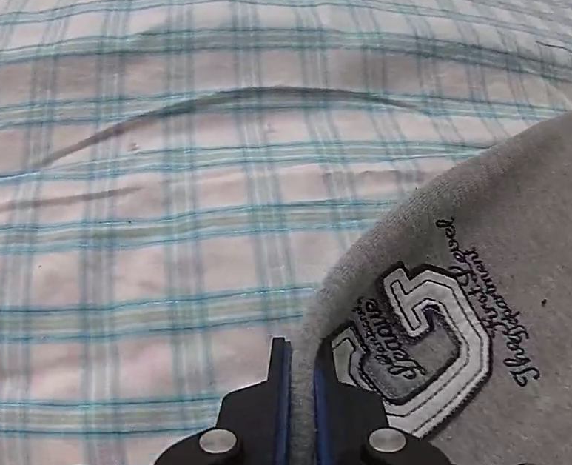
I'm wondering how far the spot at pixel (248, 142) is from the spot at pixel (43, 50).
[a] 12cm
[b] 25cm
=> [a] 12cm
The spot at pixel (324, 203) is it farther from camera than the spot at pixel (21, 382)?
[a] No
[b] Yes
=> [b] Yes
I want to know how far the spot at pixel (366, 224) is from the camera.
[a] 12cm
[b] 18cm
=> [b] 18cm
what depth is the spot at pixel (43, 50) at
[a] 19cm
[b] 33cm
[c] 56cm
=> [a] 19cm
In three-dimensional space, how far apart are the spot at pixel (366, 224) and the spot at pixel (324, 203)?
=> 2cm.
